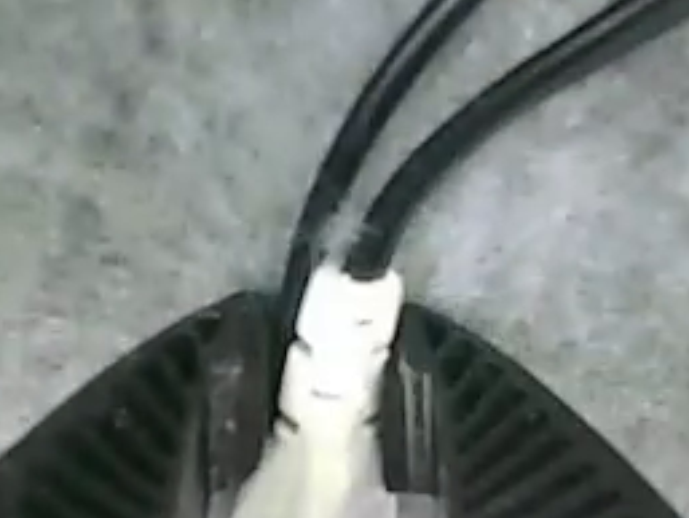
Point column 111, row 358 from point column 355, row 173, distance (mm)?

About 30 millimeters apart.

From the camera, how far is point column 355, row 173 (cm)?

Roughly 10.8 centimeters from the viewpoint.

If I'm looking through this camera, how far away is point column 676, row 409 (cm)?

I'd estimate 12.2 centimeters.

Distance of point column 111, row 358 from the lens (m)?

It's roughly 0.117 meters from the lens.

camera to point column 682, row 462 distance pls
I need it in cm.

Close to 12.5 centimeters.

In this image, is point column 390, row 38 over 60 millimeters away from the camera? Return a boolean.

true

